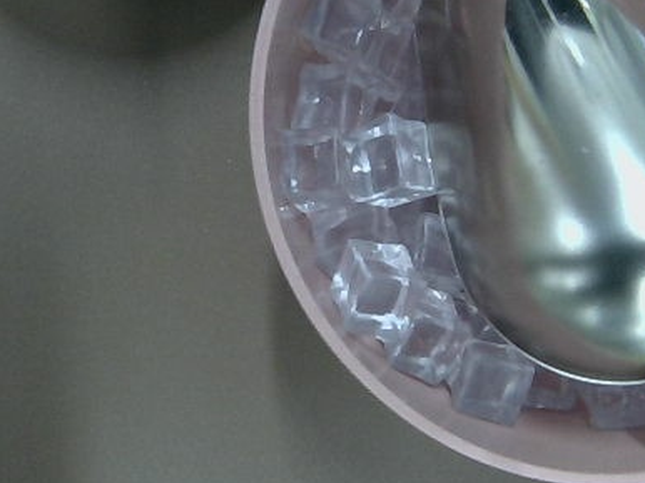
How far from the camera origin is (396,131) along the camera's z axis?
0.789ft

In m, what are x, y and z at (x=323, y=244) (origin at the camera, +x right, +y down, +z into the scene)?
(0.000, 0.001, 0.236)

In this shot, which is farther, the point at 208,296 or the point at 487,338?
the point at 208,296

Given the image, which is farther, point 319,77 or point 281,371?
point 281,371

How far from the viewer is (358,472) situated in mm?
300

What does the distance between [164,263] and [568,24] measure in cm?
16.3

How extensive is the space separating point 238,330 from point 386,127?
10.2 centimetres

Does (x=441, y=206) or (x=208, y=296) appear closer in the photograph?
(x=441, y=206)

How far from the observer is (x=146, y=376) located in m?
0.290

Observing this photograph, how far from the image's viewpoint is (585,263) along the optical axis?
0.212 metres

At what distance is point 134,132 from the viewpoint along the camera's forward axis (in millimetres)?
291

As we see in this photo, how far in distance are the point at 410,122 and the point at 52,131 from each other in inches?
5.39

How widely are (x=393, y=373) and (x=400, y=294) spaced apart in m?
0.024

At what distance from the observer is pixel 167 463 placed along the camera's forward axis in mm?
291

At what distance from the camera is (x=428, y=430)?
20.5cm

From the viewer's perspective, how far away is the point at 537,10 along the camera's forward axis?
230 mm

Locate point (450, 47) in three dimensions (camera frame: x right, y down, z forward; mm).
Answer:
(40, -61, 244)

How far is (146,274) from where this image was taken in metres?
0.291

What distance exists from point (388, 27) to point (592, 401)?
134mm

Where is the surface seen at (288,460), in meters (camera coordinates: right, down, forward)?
(-0.013, 0.084, 0.297)

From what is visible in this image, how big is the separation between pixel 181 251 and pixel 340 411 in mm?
87
